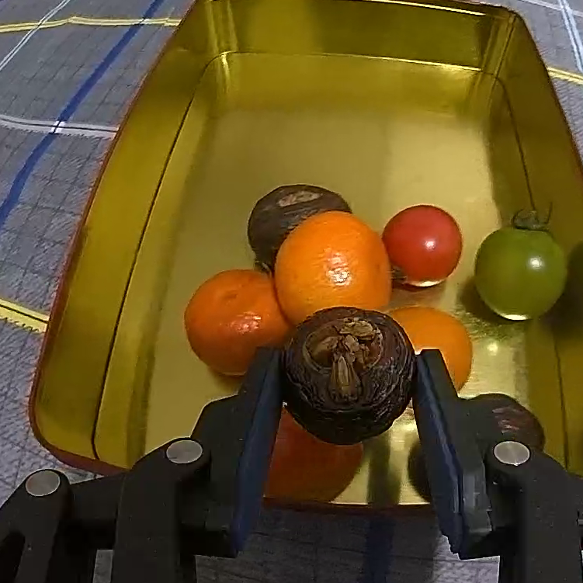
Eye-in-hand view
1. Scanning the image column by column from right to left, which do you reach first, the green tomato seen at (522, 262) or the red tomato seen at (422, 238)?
The green tomato
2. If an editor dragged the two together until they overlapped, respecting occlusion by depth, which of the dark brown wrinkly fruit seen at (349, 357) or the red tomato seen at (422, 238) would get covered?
The red tomato
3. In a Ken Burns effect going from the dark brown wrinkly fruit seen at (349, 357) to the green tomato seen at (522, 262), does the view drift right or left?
Right
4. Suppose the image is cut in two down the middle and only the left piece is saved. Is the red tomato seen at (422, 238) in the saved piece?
No
